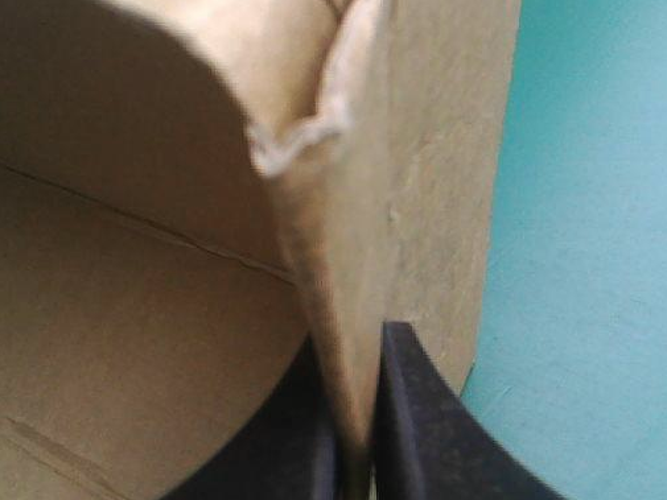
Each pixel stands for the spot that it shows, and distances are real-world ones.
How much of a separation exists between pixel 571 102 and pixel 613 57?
1.50 inches

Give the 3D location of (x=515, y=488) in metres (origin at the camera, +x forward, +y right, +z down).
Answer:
(0.072, 0.019, 0.025)

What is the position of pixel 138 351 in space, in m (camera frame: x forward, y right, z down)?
(0.227, -0.066, 0.034)

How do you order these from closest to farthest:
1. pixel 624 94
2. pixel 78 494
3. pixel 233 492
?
pixel 233 492, pixel 78 494, pixel 624 94

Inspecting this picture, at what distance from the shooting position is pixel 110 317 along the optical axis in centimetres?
23.3

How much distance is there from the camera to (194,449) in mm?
213

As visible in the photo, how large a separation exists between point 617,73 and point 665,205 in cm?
8.0

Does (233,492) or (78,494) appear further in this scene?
(78,494)

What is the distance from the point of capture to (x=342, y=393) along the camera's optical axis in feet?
0.302

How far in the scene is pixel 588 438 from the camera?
0.739 ft

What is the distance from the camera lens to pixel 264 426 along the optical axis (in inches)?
3.35

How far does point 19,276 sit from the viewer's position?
24.4cm

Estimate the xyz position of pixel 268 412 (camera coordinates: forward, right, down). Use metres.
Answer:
(0.089, -0.008, 0.021)

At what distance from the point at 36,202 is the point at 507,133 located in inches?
7.98

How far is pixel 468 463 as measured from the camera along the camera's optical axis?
0.077 metres

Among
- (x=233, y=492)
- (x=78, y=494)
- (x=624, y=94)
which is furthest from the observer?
(x=624, y=94)

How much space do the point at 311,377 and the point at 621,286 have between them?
0.631ft

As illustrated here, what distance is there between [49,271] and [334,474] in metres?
0.193

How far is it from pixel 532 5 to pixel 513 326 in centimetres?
19.2

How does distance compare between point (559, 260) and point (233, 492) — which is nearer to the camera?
point (233, 492)

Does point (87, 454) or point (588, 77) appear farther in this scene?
point (588, 77)

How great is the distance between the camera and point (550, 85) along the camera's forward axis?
31.3cm

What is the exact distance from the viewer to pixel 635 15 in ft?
1.083
